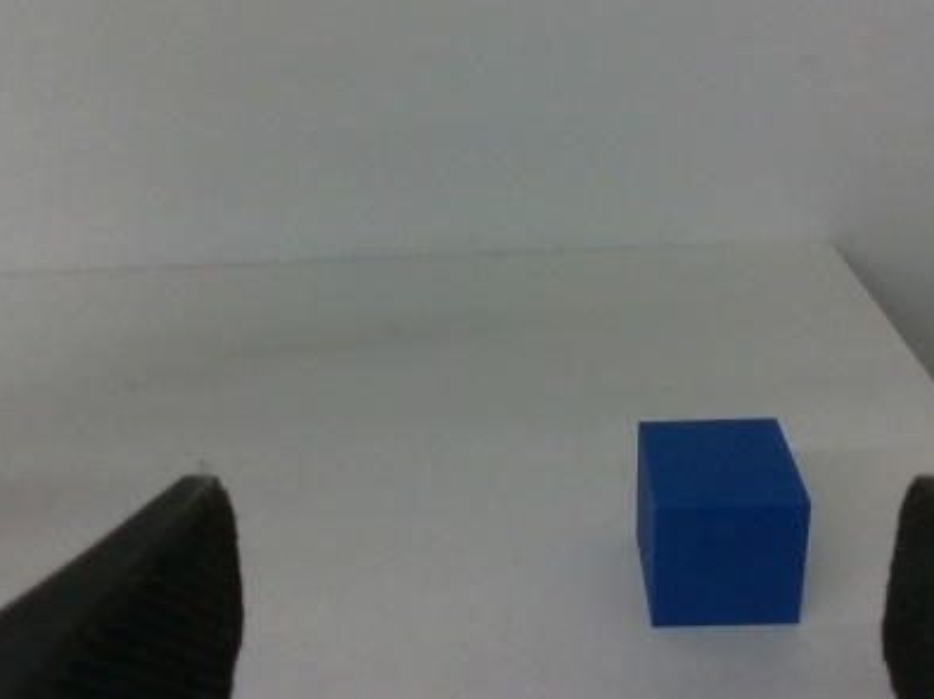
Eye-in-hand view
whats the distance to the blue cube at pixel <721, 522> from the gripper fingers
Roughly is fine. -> Close to 0.24 meters.
